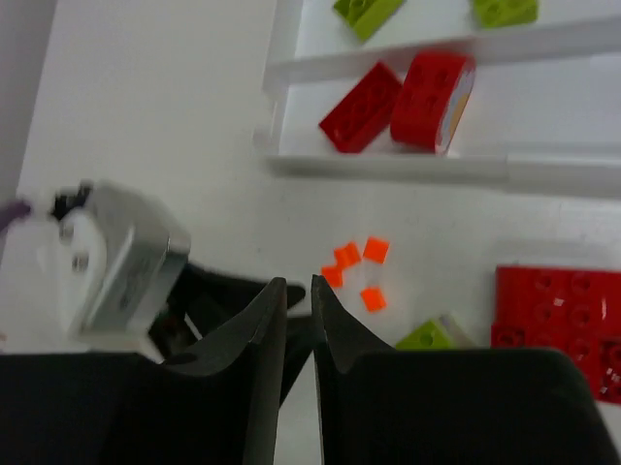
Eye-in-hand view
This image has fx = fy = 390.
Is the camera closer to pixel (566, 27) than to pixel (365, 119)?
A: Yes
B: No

A

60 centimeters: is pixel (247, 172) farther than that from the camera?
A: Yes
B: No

B

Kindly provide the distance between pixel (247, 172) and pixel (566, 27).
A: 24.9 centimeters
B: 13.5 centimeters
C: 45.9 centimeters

A

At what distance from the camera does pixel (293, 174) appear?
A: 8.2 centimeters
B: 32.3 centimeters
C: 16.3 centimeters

B

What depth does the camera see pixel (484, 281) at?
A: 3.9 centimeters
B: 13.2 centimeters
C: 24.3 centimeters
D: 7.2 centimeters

C

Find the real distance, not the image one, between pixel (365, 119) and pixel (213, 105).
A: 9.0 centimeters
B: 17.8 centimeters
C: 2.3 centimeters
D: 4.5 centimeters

B

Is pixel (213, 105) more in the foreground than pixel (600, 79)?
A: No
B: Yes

A

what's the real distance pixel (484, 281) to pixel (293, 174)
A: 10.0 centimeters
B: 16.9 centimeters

B

